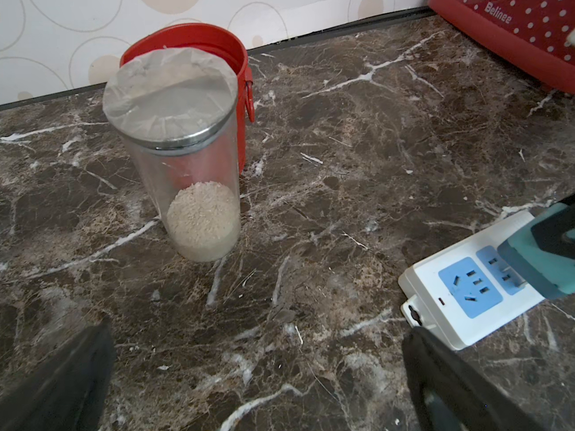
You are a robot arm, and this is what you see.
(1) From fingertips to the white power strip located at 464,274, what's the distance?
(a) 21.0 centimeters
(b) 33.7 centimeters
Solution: (a)
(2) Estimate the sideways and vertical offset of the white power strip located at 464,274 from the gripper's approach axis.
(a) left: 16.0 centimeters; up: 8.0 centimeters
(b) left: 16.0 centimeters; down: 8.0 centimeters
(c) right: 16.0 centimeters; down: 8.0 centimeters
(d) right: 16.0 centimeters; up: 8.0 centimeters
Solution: (c)
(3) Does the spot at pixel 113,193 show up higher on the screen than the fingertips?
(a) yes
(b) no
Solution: (a)
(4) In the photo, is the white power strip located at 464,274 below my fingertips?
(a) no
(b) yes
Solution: (a)
